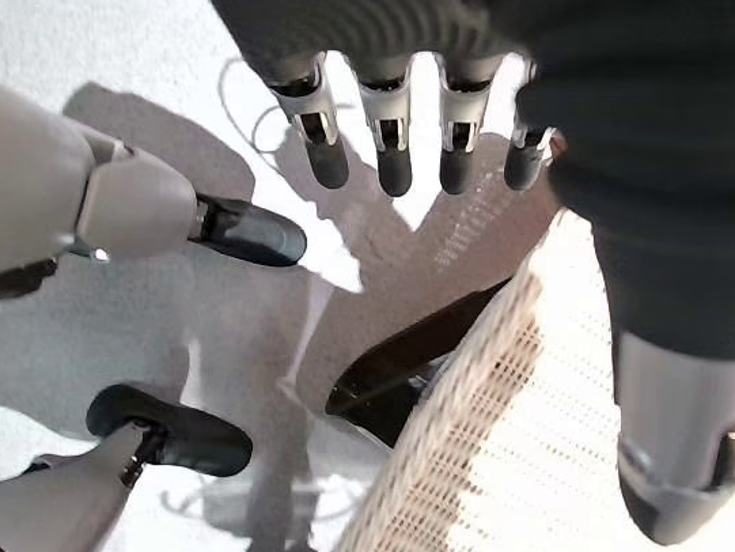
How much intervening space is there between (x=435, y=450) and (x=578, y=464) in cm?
9.4

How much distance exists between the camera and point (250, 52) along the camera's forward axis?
90 mm

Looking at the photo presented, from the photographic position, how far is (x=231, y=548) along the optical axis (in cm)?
58.1

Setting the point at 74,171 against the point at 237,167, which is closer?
the point at 74,171

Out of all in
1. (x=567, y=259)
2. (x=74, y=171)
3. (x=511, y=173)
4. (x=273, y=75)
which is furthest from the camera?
(x=74, y=171)

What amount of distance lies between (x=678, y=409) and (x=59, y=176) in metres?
0.277

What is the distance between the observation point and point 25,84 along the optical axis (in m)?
0.507

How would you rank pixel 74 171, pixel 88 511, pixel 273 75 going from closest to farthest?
1. pixel 273 75
2. pixel 74 171
3. pixel 88 511

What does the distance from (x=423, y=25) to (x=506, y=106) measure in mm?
555

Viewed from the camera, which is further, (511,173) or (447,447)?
(447,447)

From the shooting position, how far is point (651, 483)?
0.238 feet

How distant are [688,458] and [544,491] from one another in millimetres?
202

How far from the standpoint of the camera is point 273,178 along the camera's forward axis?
1.792 feet

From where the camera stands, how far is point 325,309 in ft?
1.849

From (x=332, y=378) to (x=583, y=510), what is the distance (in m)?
0.375

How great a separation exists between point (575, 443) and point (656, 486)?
18.5 centimetres

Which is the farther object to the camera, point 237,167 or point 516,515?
point 237,167

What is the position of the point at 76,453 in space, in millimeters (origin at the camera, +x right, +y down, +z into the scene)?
(-358, 221, 547)

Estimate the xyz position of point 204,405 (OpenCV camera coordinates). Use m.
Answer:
(-0.209, 0.168, 0.559)

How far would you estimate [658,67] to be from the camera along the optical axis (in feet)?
0.150

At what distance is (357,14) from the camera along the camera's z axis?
0.071 meters

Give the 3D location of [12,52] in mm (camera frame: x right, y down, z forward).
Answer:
(-378, -238, 501)

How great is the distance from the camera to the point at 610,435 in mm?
236
